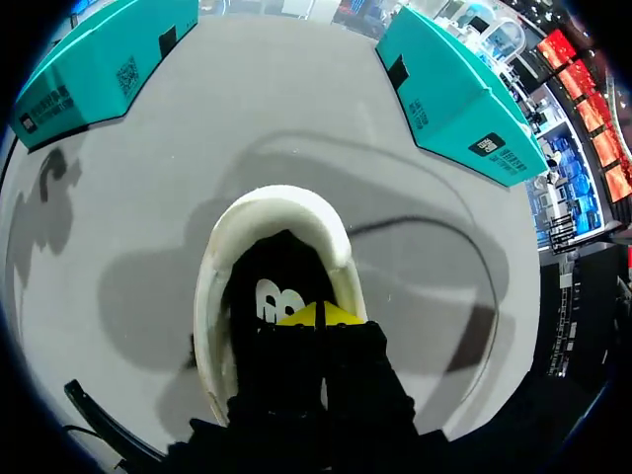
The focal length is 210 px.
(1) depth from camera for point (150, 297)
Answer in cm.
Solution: 12.8 cm
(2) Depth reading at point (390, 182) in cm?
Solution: 22.7 cm
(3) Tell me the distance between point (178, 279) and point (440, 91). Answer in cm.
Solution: 35.8 cm
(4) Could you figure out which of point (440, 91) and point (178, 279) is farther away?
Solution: Point (440, 91)
